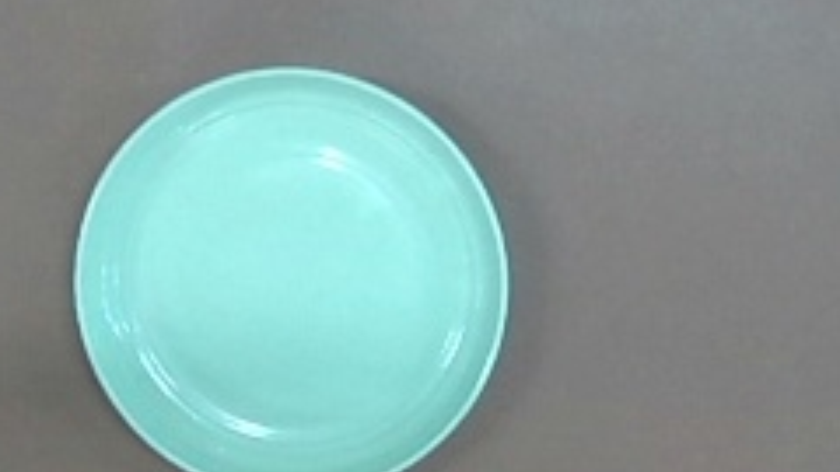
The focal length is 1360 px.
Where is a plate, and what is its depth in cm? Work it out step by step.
Location: (288, 249)
Endpoints: (138, 131), (442, 435)
Size in the image = sqrt((442 - 138)^2 + (435 - 131)^2) = 430 px
Actual size ≈ 19.7 cm
Distance = focal length * actual size / size in the image = 1360 * 19.7 / 430 = 62.3 cm
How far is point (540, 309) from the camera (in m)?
0.64
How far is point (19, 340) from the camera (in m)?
0.65
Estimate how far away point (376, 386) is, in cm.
64.6
